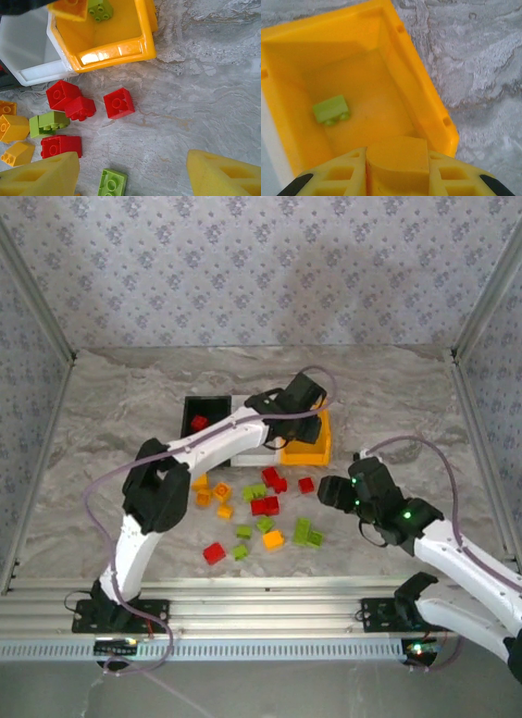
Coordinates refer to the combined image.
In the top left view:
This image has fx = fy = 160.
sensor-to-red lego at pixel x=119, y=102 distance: 21 cm.
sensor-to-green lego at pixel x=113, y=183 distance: 20 cm.
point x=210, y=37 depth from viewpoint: 20 cm.
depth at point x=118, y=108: 20 cm.
